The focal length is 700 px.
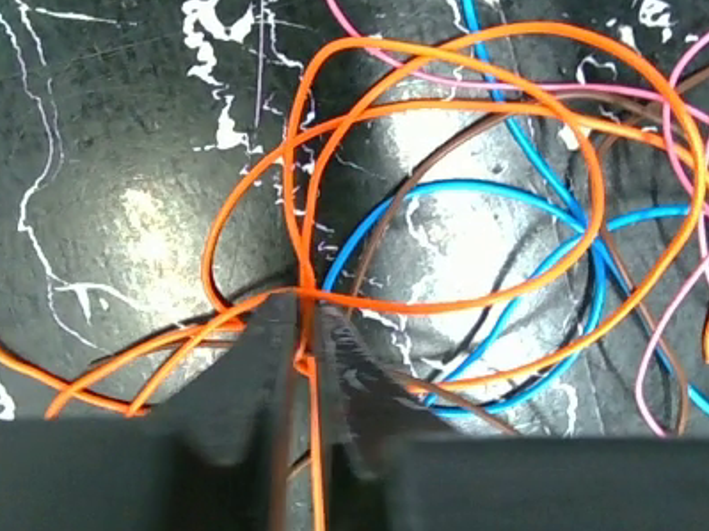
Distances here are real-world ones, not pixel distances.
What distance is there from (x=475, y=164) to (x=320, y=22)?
0.150 ft

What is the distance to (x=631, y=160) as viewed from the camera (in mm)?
156

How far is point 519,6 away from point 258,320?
0.283 feet

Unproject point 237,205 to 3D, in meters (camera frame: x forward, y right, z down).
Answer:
(0.155, -0.027, -0.014)

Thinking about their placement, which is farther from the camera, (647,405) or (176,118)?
(647,405)

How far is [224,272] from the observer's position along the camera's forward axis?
15.9 centimetres

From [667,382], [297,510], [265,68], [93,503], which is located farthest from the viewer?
[297,510]

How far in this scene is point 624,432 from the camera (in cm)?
17.4

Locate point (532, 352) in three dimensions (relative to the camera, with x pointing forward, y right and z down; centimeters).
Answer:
(16.7, 4.2, 2.0)

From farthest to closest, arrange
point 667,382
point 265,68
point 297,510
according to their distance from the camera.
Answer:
point 297,510 → point 667,382 → point 265,68

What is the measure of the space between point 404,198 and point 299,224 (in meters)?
0.024

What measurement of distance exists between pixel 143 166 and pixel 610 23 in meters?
0.106

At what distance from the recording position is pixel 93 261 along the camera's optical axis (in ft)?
0.517

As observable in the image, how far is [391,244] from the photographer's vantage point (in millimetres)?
159

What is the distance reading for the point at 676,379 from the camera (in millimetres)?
170

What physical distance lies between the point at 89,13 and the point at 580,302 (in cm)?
12.8

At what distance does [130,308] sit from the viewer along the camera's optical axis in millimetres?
161

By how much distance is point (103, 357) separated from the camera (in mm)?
164

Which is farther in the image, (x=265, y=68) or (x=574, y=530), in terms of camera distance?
(x=265, y=68)

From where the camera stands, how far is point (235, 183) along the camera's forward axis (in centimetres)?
15.4

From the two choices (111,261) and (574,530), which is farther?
(111,261)

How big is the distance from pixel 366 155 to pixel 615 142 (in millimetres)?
55

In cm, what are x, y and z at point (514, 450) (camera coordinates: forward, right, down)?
(4.0, 0.9, 1.0)
